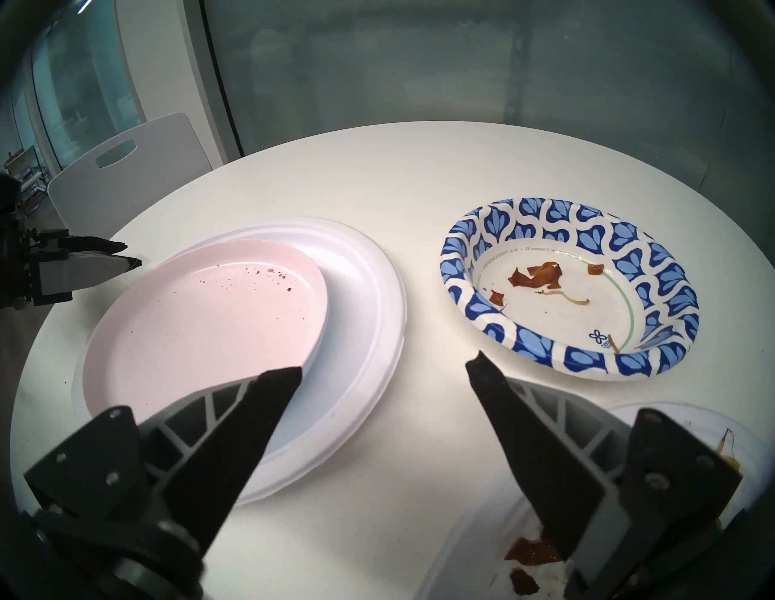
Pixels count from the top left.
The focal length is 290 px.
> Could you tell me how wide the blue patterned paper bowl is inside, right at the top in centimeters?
16.5 cm
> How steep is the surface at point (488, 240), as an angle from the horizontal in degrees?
63 deg
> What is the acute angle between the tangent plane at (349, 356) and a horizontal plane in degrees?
17 deg
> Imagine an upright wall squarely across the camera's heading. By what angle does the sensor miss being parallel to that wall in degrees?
47 deg
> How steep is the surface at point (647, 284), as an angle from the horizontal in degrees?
68 deg
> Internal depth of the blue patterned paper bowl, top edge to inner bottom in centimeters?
4.5 cm
